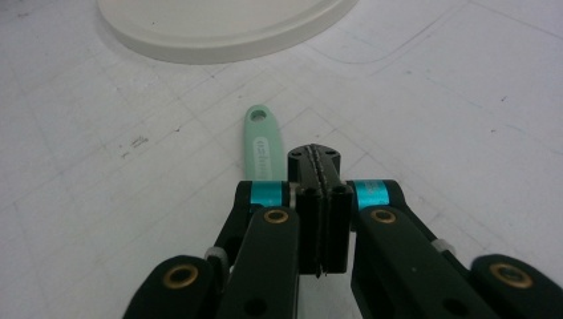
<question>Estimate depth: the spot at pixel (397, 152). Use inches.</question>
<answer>The depth of the spot at pixel (397, 152) is 5.3 inches.</answer>
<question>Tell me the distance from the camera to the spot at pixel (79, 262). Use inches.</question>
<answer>The spot at pixel (79, 262) has a depth from the camera of 4.9 inches.</answer>
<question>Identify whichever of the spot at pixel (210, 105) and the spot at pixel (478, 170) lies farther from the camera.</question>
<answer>Checking the spot at pixel (210, 105) against the spot at pixel (478, 170), the farther from the camera turns out to be the spot at pixel (210, 105).</answer>
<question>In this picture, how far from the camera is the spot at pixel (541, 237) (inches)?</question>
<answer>The scene depth at the spot at pixel (541, 237) is 4.4 inches.</answer>
